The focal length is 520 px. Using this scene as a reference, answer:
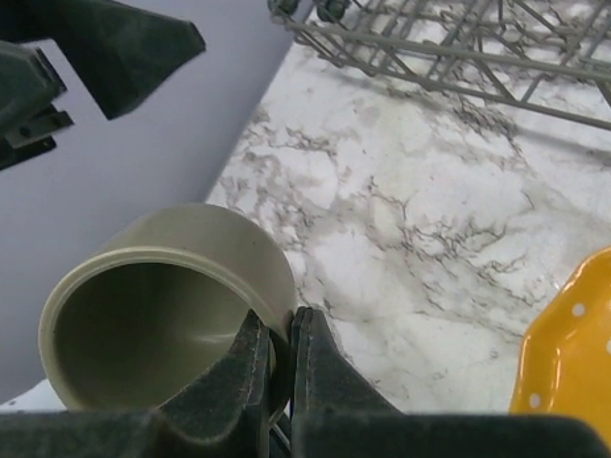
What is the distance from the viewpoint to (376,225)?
1.491ft

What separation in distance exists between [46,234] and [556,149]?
0.577 metres

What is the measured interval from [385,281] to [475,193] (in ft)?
0.328

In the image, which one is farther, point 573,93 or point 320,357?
point 573,93

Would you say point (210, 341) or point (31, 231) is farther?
point (31, 231)

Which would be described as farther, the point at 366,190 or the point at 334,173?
the point at 334,173

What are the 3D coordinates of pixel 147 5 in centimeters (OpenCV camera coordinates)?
(-18.2, -25.5, 60.6)

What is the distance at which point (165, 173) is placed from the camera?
69.4 cm

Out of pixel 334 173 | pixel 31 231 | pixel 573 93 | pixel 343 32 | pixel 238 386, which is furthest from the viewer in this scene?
pixel 31 231

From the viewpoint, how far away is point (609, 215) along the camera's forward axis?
31.9 cm

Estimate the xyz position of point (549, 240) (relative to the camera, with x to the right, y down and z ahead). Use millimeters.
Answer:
(162, 8, 340)

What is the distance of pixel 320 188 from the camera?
0.526 m

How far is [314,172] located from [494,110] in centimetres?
19.5

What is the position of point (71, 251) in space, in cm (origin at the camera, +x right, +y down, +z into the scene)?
(-30.2, 2.9, 67.1)

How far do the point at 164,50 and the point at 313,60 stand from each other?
15.29 inches

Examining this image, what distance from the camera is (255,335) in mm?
120

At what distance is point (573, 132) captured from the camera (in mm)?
355

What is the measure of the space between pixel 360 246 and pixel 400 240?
0.042m

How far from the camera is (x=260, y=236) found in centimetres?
14.8

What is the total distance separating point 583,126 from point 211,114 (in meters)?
0.472

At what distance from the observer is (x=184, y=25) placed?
241mm

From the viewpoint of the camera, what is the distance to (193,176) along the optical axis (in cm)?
71.5

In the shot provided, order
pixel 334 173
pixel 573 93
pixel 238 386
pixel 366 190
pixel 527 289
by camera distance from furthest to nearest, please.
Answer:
pixel 334 173
pixel 366 190
pixel 573 93
pixel 527 289
pixel 238 386
